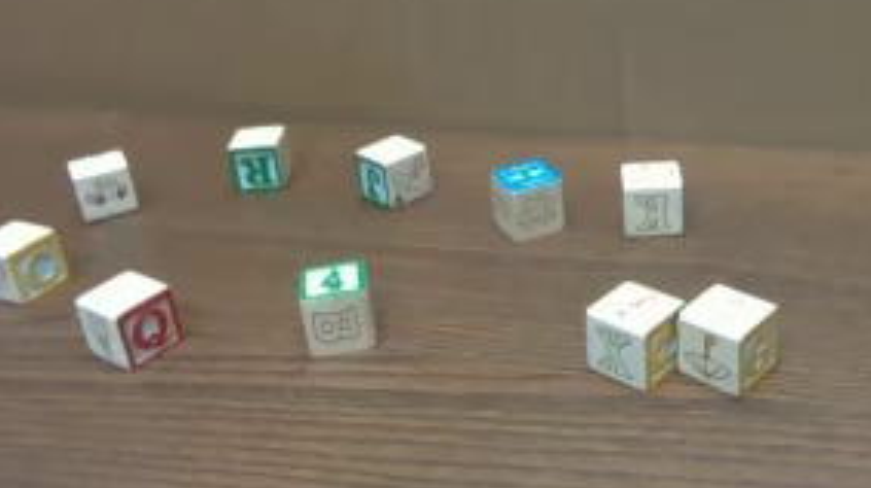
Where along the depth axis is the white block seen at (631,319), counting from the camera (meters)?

~0.406 meters

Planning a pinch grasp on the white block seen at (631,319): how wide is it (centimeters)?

~3.5 centimeters

